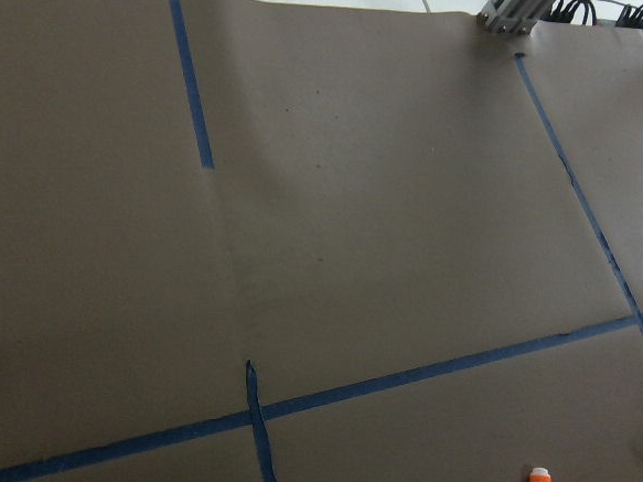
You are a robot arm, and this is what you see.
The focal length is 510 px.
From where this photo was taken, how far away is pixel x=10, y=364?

Looks like 333 mm.

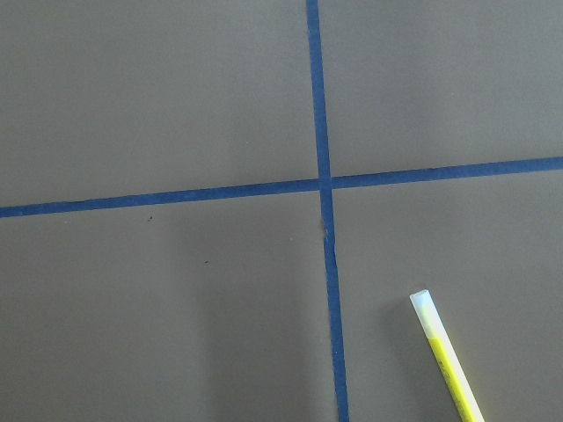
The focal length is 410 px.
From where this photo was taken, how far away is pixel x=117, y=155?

Looks like 373 mm.

